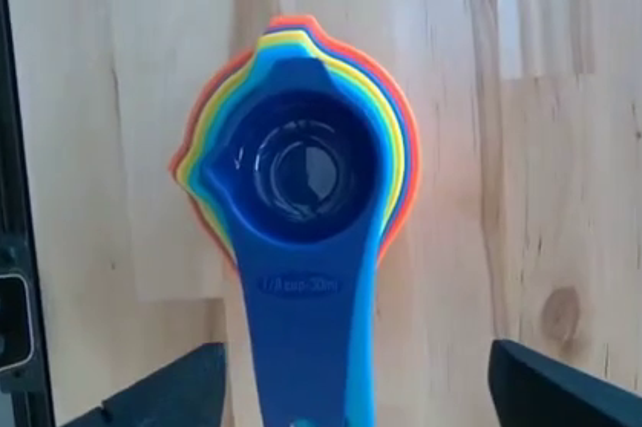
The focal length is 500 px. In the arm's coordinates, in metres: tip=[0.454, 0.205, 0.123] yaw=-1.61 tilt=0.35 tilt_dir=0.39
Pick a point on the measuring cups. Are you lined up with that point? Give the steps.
Measuring cups: at (304, 170)
Where the gripper would land: (373, 323)
Error right in the picture ≈ -0.024 m
Error up in the picture ≈ 0.052 m
Picture right, in the arm's axes = (cos(yaw), sin(yaw)) = (cos(-1.61), sin(-1.61)) = (-0.039, -0.999)
Picture up, in the arm's axes = (-sin(yaw), cos(yaw)) = (0.999, -0.039)
Move = error right × picture right + error up × picture up = -0.024 × (-0.039, -0.999) + 0.052 × (0.999, -0.039) = (0.053, 0.022) m
New position = tip + move = (0.454, 0.205) + (0.053, 0.022) = (0.507, 0.227) m
Distance to move = √(0.053² + 0.022²) = 0.057 m
Lined up (within 0.02 m)? 0.057 ≥ 0.02, so no
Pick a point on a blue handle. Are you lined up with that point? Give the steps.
Blue handle: at (304, 360)
Where the gripper would land: (373, 323)
Error right in the picture ≈ -0.024 m
Error up in the picture ≈ -0.013 m
Picture right, in the arm's axes = (cos(yaw), sin(yaw)) = (cos(-1.61), sin(-1.61)) = (-0.039, -0.999)
Picture up, in the arm's axes = (-sin(yaw), cos(yaw)) = (0.999, -0.039)
Move = error right × picture right + error up × picture up = -0.024 × (-0.039, -0.999) + (-0.013) × (0.999, -0.039) = (-0.012, 0.024) m
New position = tip + move = (0.454, 0.205) + (-0.012, 0.024) = (0.442, 0.229) m
Distance to move = √((-0.012)² + 0.024²) = 0.027 m
Lined up (within 0.02 m)? 0.027 ≥ 0.02, so no
